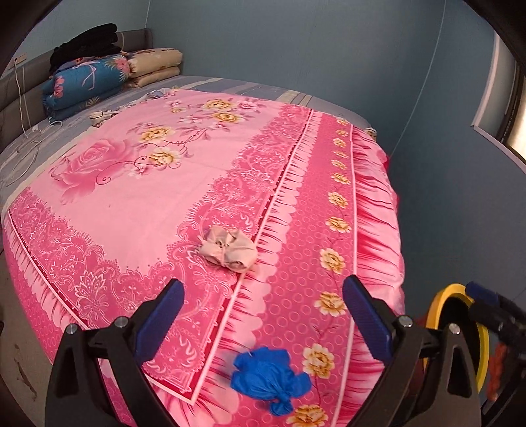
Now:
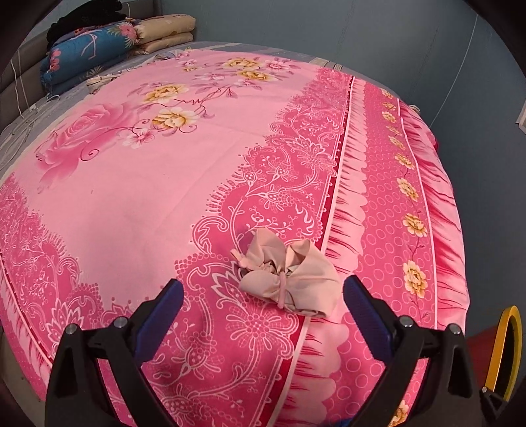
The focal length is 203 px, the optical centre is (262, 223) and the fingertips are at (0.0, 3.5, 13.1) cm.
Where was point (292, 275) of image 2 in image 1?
[228, 247]
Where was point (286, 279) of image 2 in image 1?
[225, 249]
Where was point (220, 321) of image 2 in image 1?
[189, 274]
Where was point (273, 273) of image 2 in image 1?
[219, 247]
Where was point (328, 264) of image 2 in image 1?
[250, 242]
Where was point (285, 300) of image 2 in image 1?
[225, 260]
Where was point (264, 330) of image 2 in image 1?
[215, 281]
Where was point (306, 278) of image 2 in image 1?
[235, 247]
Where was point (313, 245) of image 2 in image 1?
[242, 232]
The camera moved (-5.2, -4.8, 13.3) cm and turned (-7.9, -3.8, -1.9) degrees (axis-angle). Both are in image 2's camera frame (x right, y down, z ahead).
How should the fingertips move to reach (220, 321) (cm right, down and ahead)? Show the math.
In image 1: (189, 274)
Lens distortion: large, but it mostly cancels out here
Without the rotation = (189, 274) rotated by (7.9, 3.8, 1.9) degrees = (204, 242)
Parallax in y = 242 - 321 = -79 px
Pixels from centre = 242 - 223 = 19 px
Depth = (focal length * move down - pixels from centre * move ahead) / parallax = (203 * (-4.8) - 19 * 13.3) / (-79) = (-974.4 - 252.7) / (-79) = -1227.1 / (-79) = 15.5 cm
Right of the camera: about -3.7 cm
Down from the camera: about 8.3 cm
Offset = (right, down, depth) - fingertips = (-3.7, 8.3, 15.5) - (0.0, 3.5, 13.1) = (-3.7, 4.8, 2.4) cm
Between the fingers? no
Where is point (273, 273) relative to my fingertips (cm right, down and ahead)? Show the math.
In image 1: (219, 247)
Lens distortion: small
Without the rotation = (219, 247) rotated by (7.9, 3.8, 1.9) degrees = (233, 218)
Parallax in y = 218 - 273 = -55 px
Pixels from centre = 218 - 223 = -5 px
Depth = (focal length * move down - pixels from centre * move ahead) / parallax = (203 * (-4.8) - (-5) * 13.3) / (-55) = (-974.4 - (-66.5)) / (-55) = -907.9 / (-55) = 16.5 cm
Right of the camera: about 0.8 cm
Down from the camera: about 4.2 cm
Offset = (right, down, depth) - fingertips = (0.8, 4.2, 16.5) - (0.0, 3.5, 13.1) = (0.8, 0.7, 3.4) cm
Between the fingers? no
